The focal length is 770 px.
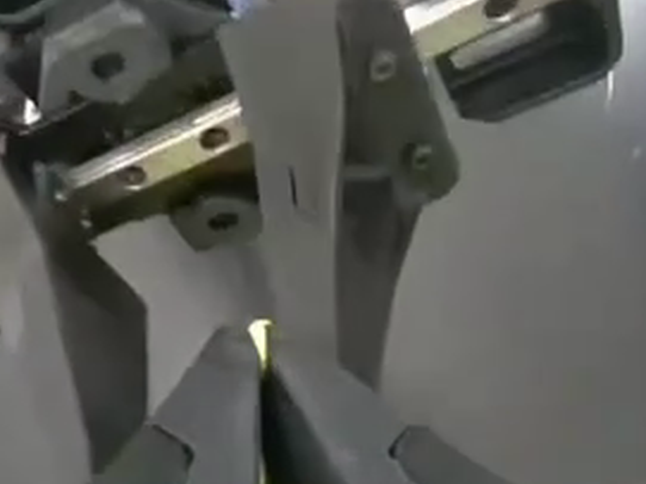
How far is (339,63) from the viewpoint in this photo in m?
0.130

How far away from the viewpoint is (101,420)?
0.428ft

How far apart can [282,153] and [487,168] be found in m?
0.267

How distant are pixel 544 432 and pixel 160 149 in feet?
0.609

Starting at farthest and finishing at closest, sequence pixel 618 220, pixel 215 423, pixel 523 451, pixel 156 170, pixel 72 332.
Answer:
pixel 618 220
pixel 523 451
pixel 156 170
pixel 72 332
pixel 215 423

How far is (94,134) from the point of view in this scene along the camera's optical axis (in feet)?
0.524

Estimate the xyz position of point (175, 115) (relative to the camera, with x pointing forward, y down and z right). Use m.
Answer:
(0.161, -0.027, -0.032)

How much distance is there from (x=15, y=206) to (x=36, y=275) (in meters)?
0.015

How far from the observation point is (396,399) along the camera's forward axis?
1.001ft

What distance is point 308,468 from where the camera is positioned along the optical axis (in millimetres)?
79

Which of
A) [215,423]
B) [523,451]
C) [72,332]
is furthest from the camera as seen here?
[523,451]

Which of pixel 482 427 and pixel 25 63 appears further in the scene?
pixel 482 427

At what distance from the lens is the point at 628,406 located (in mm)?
284

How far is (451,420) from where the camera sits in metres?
0.294

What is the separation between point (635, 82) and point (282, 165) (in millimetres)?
319

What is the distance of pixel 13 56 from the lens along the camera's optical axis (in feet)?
0.504

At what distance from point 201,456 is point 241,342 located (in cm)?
3.2

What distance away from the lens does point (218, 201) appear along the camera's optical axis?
0.561 ft

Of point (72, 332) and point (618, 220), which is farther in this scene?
point (618, 220)

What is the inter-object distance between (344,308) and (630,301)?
0.713 feet

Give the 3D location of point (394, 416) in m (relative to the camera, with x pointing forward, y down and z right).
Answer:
(0.079, 0.017, 0.007)

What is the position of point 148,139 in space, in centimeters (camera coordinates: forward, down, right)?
(16.0, -2.2, -3.7)

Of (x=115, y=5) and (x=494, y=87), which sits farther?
(x=494, y=87)
